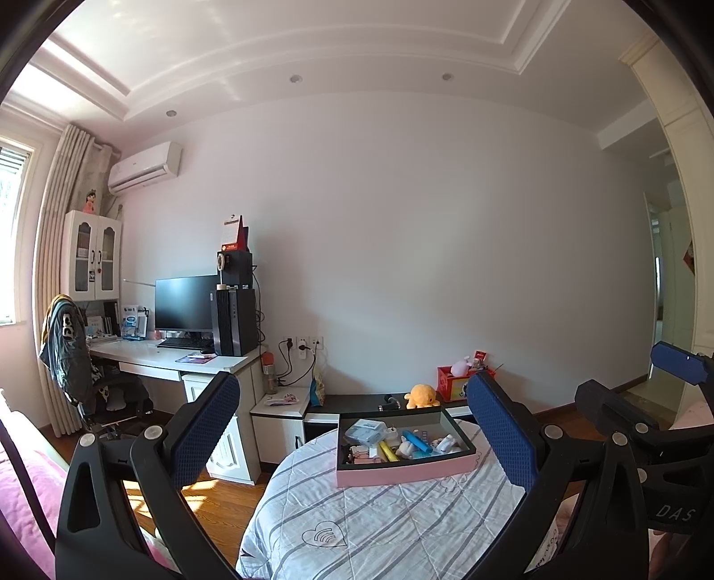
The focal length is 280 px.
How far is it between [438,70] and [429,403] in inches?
85.56

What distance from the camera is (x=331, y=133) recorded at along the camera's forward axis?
67.50 inches

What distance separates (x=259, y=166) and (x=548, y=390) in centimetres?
275.7

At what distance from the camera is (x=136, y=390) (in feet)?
4.341

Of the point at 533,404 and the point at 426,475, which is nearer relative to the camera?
the point at 426,475

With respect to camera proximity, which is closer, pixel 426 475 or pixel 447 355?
pixel 426 475

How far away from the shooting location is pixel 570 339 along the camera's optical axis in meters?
1.643

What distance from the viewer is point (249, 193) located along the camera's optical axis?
5.680 feet

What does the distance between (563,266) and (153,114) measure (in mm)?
3528

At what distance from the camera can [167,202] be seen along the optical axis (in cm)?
176.1

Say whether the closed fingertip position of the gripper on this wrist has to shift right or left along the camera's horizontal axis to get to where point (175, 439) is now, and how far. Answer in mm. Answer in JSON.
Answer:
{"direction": "left", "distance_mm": 53}

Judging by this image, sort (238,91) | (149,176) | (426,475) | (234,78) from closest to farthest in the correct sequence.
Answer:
1. (426,475)
2. (234,78)
3. (238,91)
4. (149,176)

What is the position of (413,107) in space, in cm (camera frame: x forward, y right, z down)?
(169.2, 46.5, -140.8)

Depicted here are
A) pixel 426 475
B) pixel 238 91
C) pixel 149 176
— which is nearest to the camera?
pixel 426 475

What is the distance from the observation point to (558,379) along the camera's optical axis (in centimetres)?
164.9

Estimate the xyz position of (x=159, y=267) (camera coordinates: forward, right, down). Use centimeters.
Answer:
(175.5, -148.6, -20.9)

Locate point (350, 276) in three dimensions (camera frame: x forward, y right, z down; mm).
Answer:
(1701, -8, -108)

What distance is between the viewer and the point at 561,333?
1.648 m

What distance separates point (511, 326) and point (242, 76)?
2.564m

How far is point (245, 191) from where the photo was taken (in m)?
1.733

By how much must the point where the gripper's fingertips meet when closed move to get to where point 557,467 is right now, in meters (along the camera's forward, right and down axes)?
(-0.082, 0.058, 0.014)

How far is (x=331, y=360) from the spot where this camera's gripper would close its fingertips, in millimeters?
1621

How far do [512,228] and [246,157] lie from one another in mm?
1983

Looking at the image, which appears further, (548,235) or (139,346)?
(548,235)

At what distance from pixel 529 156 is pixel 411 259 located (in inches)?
54.19

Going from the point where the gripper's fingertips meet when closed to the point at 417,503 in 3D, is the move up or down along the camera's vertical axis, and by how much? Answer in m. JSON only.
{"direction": "down", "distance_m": 0.338}

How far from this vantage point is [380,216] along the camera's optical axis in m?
1.700
